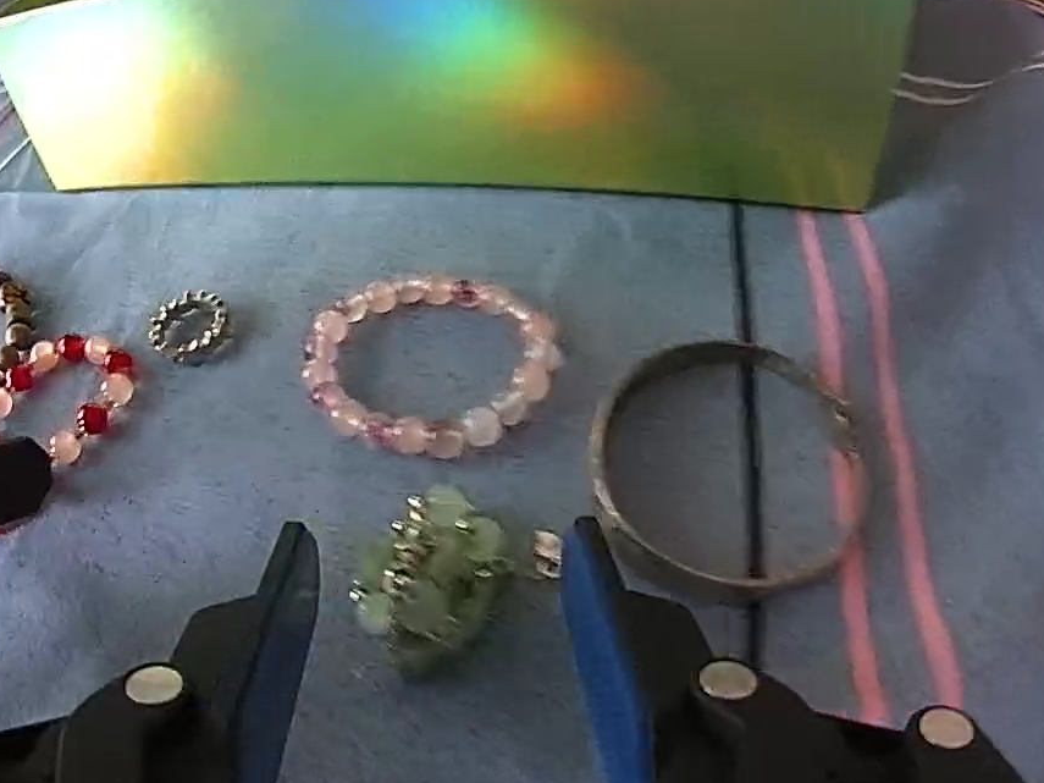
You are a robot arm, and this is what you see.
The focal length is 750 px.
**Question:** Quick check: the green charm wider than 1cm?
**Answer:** Yes.

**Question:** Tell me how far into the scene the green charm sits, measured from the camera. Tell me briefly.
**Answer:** The green charm sits about 12.5cm away.

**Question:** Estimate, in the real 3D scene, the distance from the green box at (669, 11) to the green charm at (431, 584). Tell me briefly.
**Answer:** The distance is about 13.7cm.

